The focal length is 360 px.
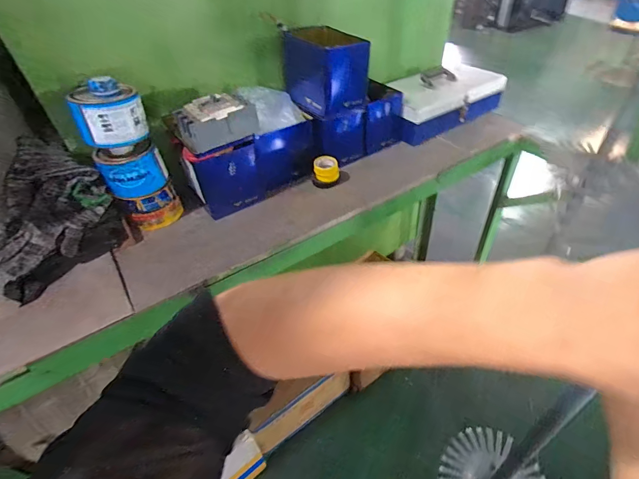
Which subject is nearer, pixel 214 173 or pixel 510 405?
pixel 214 173

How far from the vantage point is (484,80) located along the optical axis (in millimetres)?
1114

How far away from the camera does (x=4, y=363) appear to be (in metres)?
0.599

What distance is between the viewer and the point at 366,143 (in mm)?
943

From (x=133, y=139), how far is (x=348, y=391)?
1227 mm

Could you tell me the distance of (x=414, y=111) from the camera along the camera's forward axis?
96.1 cm

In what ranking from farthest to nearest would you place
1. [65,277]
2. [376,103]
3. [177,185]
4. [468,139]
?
[468,139] > [376,103] > [177,185] > [65,277]

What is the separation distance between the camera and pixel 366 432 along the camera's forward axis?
1458 millimetres

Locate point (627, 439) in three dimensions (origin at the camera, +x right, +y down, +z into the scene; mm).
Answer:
(260, 169, 279)

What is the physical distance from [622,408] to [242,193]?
725 mm

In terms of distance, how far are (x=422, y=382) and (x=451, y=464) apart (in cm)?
84.8

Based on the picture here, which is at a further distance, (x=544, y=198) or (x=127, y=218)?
(x=544, y=198)

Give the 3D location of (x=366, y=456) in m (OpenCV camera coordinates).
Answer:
(0.195, 0.870, 1.432)

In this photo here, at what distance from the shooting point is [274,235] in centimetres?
77.9

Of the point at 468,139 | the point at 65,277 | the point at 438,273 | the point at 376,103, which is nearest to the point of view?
the point at 438,273

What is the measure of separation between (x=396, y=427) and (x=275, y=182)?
1174 mm

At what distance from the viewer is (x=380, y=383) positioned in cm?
152.4

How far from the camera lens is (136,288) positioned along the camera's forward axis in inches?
27.55

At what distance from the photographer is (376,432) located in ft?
4.789

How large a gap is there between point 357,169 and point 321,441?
1.125 meters

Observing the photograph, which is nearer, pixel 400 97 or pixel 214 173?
pixel 214 173

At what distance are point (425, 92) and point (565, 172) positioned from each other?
0.463 m

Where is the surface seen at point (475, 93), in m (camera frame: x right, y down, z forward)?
(0.481, -0.450, 1.062)
